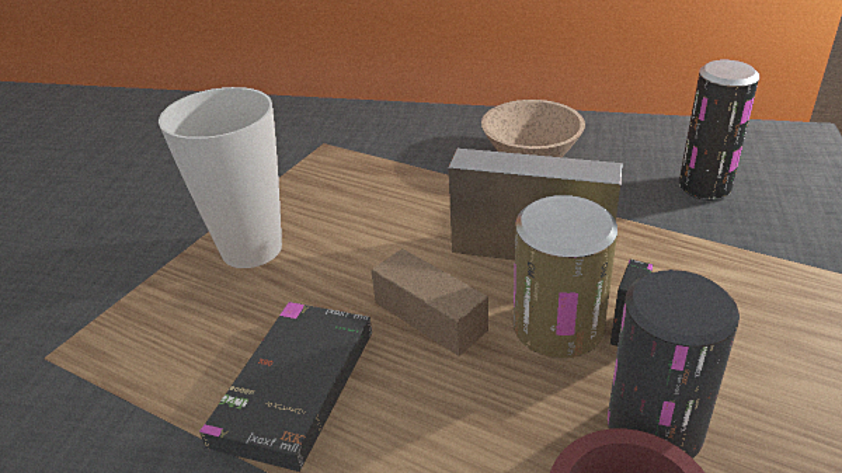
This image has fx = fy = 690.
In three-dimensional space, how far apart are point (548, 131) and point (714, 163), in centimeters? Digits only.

19.5

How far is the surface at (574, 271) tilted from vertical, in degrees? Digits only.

0

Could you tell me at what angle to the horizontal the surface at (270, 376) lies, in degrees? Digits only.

0

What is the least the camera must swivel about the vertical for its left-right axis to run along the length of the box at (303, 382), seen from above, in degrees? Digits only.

72

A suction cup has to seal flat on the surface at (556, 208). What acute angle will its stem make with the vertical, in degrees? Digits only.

0

